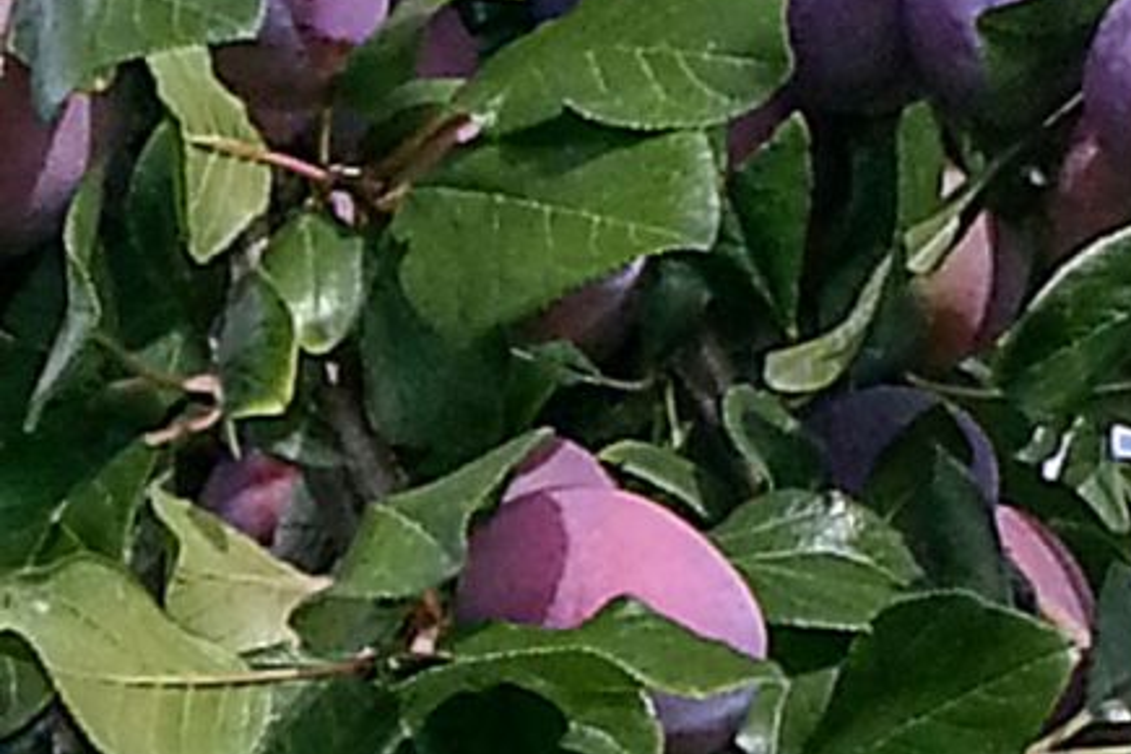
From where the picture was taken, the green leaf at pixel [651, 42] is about 75.5 cm away.
